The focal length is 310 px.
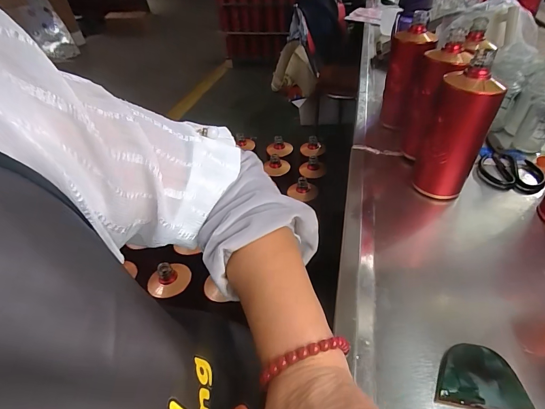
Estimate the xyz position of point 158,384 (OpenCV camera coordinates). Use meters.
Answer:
(-0.060, 0.097, 0.174)

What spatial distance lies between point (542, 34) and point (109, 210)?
4.975 feet

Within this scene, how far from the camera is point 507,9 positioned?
2.132 ft

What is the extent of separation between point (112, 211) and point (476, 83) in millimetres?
445

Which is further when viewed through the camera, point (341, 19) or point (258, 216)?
point (341, 19)

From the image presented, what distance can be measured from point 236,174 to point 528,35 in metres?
0.79

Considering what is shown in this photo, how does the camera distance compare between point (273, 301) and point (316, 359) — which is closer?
point (316, 359)

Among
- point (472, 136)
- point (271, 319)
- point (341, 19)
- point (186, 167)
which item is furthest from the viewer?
point (341, 19)

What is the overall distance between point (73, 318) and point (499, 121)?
0.81 meters

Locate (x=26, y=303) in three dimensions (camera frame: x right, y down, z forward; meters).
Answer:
(-0.105, 0.043, 0.146)

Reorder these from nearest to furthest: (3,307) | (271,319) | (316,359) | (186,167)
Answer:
(3,307)
(316,359)
(271,319)
(186,167)

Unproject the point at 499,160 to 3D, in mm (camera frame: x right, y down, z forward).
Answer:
(433, -83, 563)

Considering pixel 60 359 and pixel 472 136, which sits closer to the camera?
pixel 60 359

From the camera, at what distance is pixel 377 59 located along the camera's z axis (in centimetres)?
99.6

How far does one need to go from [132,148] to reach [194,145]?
0.06 meters

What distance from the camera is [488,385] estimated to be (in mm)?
274

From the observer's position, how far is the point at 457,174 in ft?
1.52

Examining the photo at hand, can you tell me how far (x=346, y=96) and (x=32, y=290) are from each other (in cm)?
156.6

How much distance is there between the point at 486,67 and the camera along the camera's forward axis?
1.269ft

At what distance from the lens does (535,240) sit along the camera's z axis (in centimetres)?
47.5

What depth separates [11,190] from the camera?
0.16 meters

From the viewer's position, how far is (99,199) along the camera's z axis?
0.21 metres

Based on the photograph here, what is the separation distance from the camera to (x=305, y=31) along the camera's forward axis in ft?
4.71
